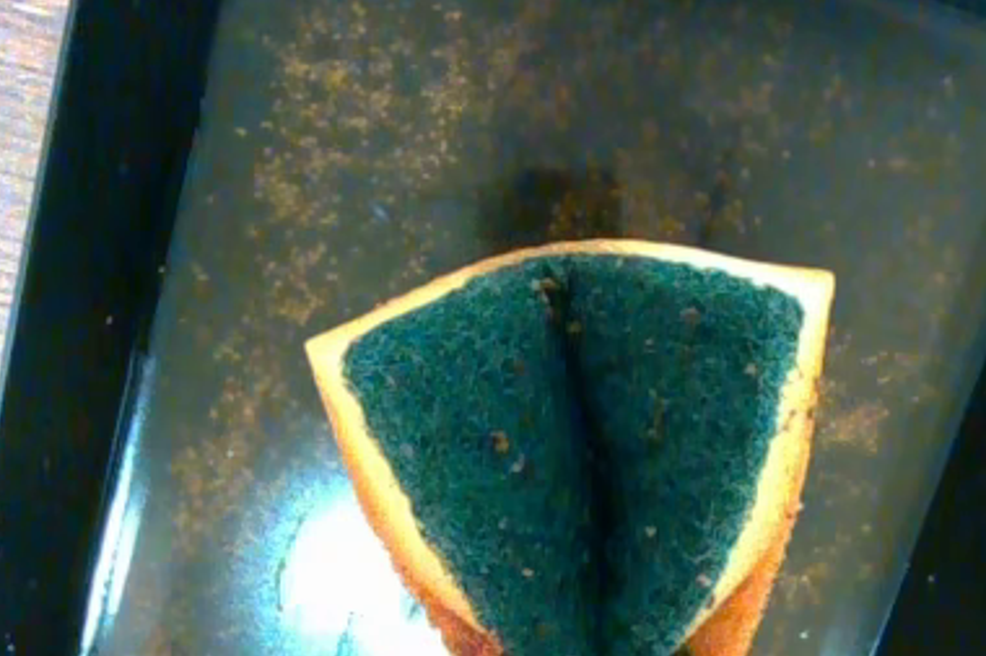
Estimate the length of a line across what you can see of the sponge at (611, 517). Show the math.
True size ≈ 4.3 cm
Edge pixels: (427, 605), (811, 423)
Apparent size = √((811 - 427)² + (605 - 423)²) = 425 px
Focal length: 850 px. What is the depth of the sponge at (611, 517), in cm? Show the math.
Distance from the camera = focal length · true size / apparent size = 850 · 4.3 / 425 = 8.6 cm
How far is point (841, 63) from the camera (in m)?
0.174
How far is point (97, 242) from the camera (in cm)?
14.8
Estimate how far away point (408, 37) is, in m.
0.167
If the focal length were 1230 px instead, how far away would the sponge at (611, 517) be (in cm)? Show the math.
Distance from the camera = focal length · true size / apparent size = 1230 · 4.3 / 425 = 12.4 cm
